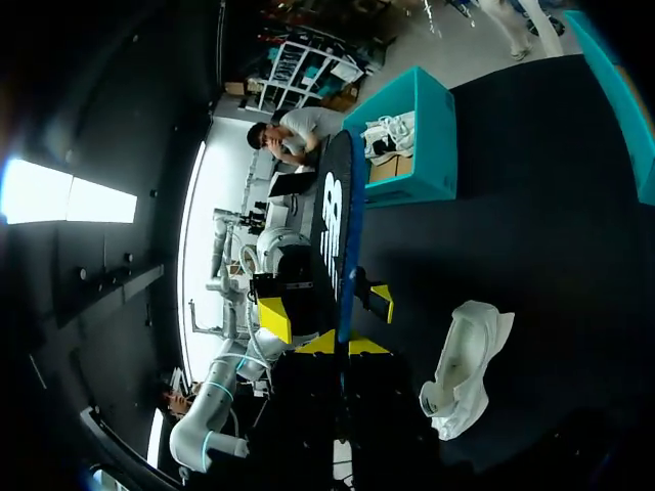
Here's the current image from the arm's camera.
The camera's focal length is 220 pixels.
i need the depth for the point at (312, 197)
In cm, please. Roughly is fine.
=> About 128 cm.
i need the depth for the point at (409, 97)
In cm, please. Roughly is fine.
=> About 45 cm.
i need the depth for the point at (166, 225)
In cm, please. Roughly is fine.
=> About 341 cm.
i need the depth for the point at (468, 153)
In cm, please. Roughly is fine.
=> About 37 cm.
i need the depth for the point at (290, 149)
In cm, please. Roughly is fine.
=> About 158 cm.
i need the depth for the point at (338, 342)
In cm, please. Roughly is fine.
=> About 10 cm.
